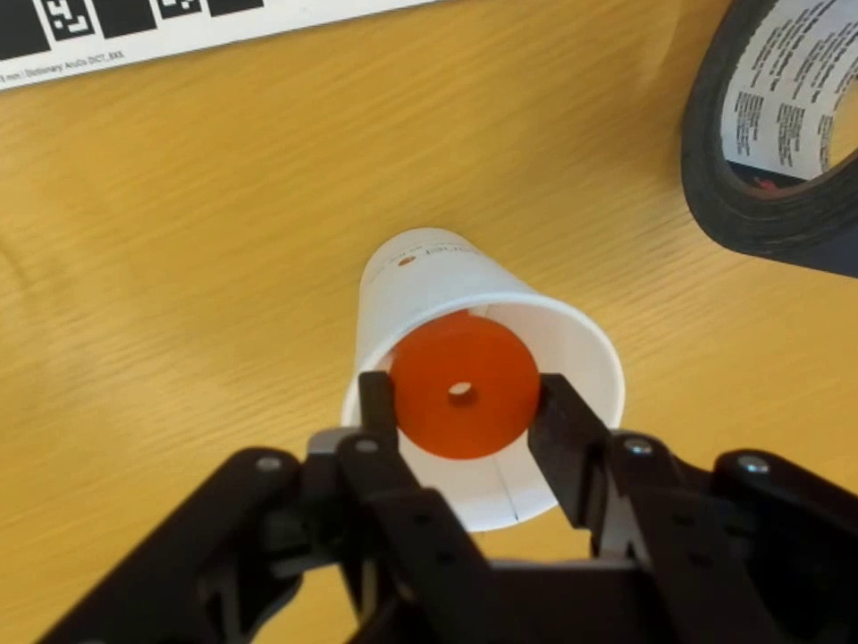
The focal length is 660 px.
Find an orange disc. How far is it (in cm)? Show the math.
Location: (463, 368)
Edge pixels: (449, 314), (482, 456)
Apparent size = sqrt((482 - 449)^2 + (456 - 314)^2) = 146 px
Physical size: about 3.7 cm
Depth = focal length * physical size / apparent size = 660 * 3.7 / 146 = 16.7 cm
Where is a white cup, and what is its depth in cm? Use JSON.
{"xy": [507, 493], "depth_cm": 22.0}
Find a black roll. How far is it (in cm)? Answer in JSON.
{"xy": [828, 222], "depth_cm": 19.3}
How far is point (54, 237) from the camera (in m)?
0.280
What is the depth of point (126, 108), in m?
0.259
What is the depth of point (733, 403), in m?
0.342
